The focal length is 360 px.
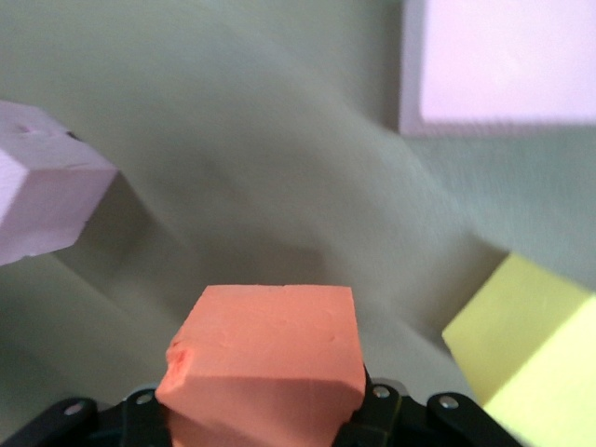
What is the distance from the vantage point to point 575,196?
0.585 feet

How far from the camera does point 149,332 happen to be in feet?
0.740

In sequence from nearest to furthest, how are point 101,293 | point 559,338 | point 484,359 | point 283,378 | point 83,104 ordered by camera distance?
point 283,378 → point 559,338 → point 484,359 → point 83,104 → point 101,293

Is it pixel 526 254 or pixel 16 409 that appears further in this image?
pixel 16 409

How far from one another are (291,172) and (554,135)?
0.131 m

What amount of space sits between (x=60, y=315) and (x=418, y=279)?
0.741 ft

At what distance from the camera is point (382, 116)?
0.603 ft

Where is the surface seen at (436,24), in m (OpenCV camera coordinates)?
(0.046, -0.067, 0.120)

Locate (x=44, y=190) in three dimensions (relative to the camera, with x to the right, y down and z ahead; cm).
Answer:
(-12.1, -1.6, 16.9)

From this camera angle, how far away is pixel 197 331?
0.403 feet

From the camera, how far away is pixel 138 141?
0.204m

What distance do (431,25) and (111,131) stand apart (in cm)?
17.6

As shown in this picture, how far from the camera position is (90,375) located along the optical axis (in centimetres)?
23.8

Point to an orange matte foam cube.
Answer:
(264,345)

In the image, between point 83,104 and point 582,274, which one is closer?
point 582,274

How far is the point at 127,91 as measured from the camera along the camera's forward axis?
200mm

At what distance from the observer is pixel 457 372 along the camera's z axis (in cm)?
20.3

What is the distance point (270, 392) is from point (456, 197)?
0.450ft
